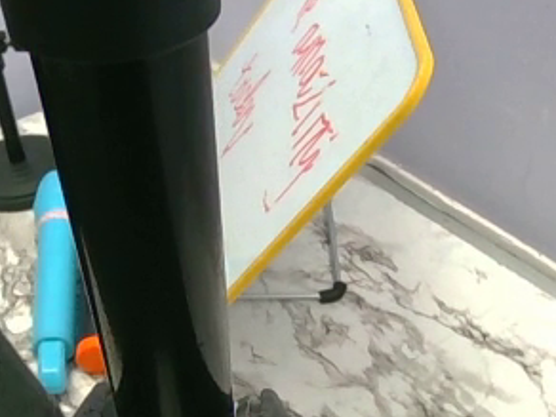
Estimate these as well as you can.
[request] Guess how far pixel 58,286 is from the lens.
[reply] It's roughly 56.3 cm from the lens.
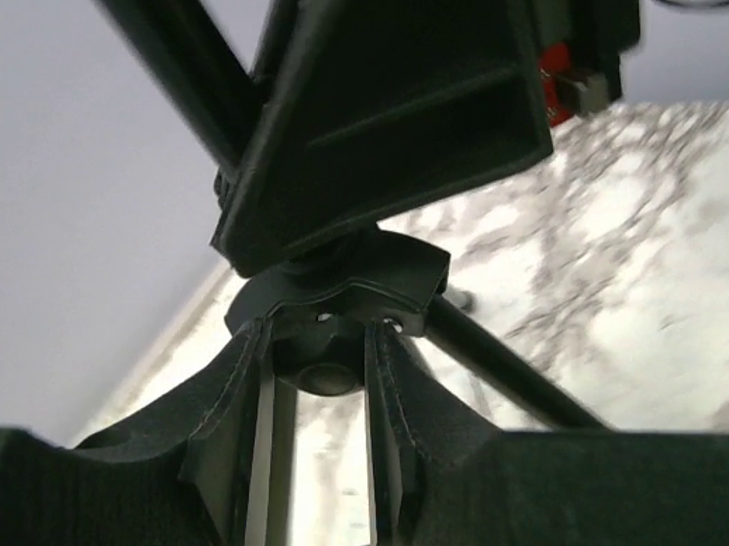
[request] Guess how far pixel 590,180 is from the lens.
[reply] It's roughly 51.7 cm from the lens.
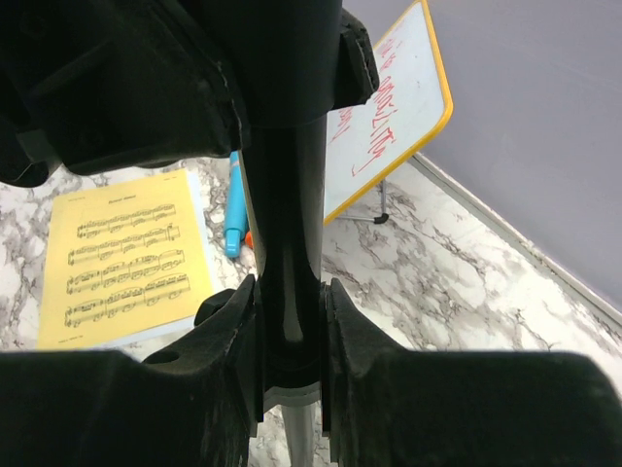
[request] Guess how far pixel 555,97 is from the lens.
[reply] It's roughly 44.9 cm from the lens.
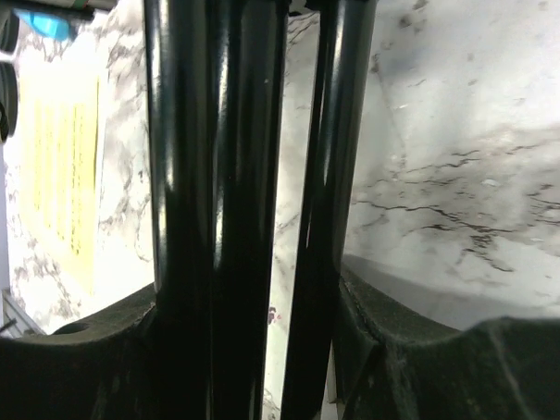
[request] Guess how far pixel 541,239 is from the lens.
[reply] It's roughly 10.1 cm from the lens.
